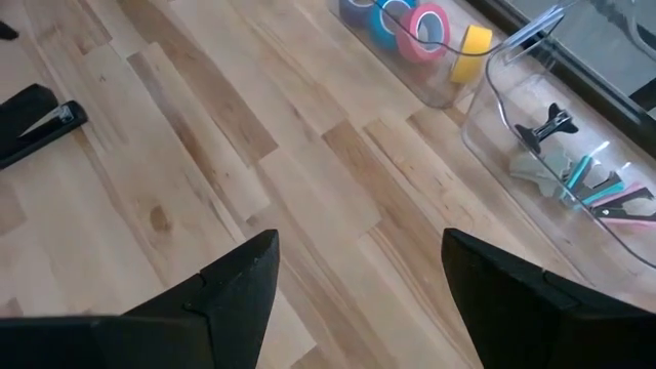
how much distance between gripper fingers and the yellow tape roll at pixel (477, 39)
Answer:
Distance is 12.8 in.
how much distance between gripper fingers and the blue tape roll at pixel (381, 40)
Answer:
Distance is 14.0 in.
